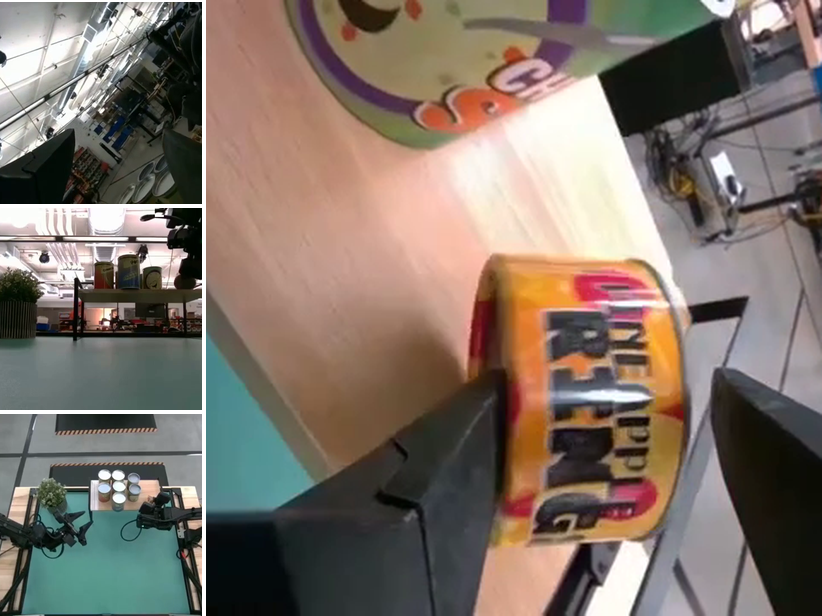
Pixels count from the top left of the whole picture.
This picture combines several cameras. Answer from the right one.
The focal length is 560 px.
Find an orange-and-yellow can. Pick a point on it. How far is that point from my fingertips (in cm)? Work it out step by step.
Where the fingertips would meet: pixel (624, 402), depth ≈ 10.9 cm
Orange-and-yellow can: pixel (583, 403), depth ≈ 10.0 cm
Forward = object depth - fingertip depth = 10.0 - 10.9 = -0.9 cm
Right of the fingertips ≈ -0.8 cm
Down from the fingertips ≈ -0.1 cm
Straight-line distance = √(forward² + right² + down²) = √((-0.9)² + (-0.8)² + (-0.1)²) = 1.2 cm
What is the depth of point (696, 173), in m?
3.03
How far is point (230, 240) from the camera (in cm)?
11.5
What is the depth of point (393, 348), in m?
0.14
